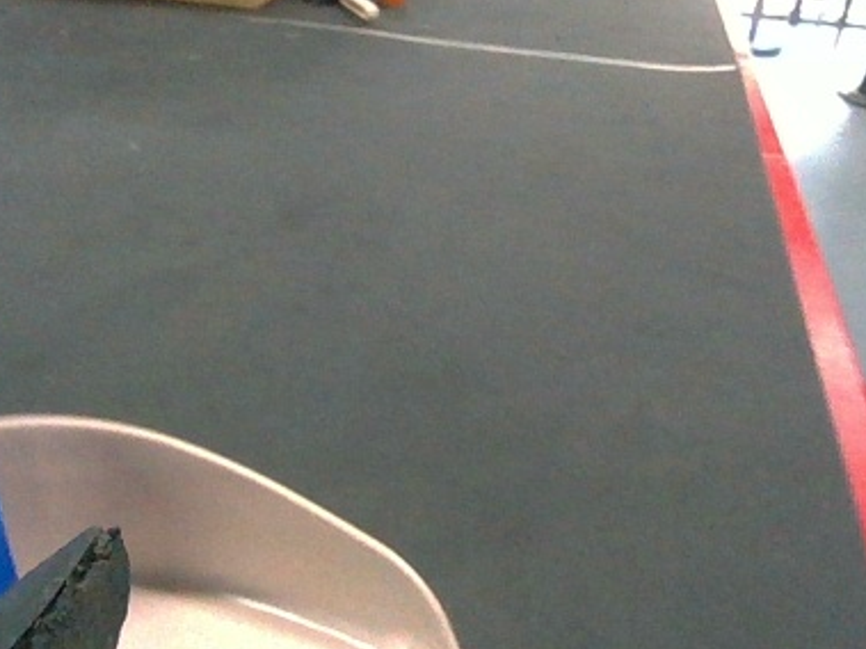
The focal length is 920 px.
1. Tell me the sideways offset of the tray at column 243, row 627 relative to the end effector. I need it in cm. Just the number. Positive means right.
-6.5
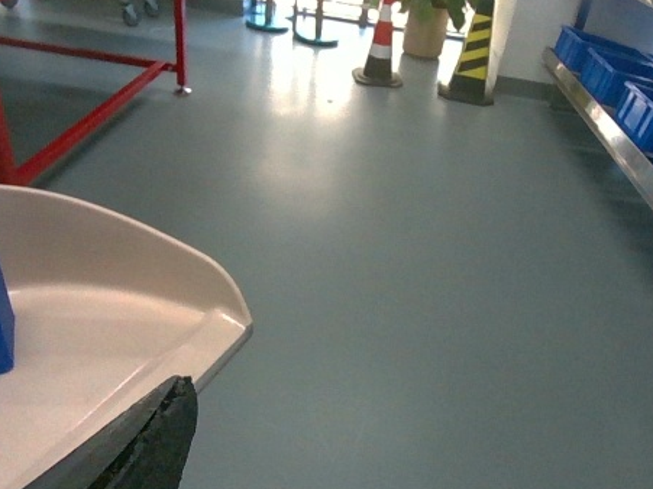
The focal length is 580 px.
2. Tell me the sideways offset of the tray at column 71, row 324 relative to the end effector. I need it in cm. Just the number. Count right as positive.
-16.7
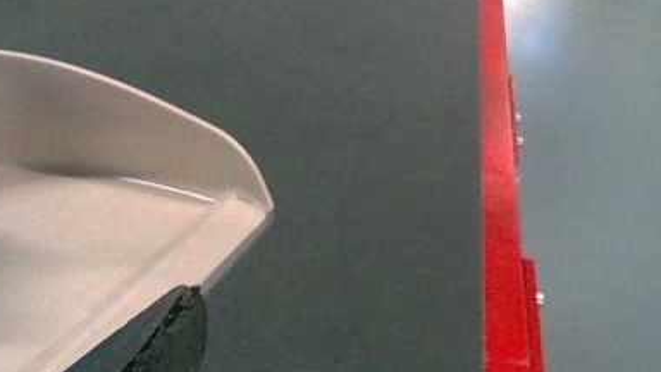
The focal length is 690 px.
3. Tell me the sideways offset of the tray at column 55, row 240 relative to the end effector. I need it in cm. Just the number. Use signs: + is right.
-16.8
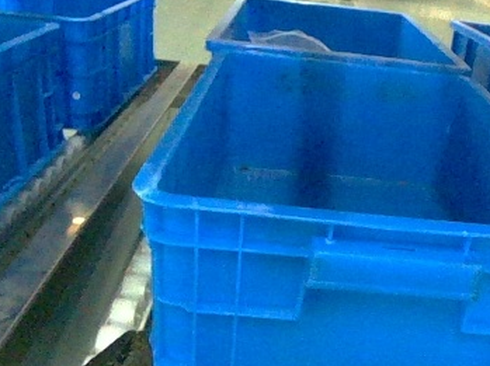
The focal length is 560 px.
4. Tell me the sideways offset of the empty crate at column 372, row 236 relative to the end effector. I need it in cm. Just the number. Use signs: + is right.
+2.2
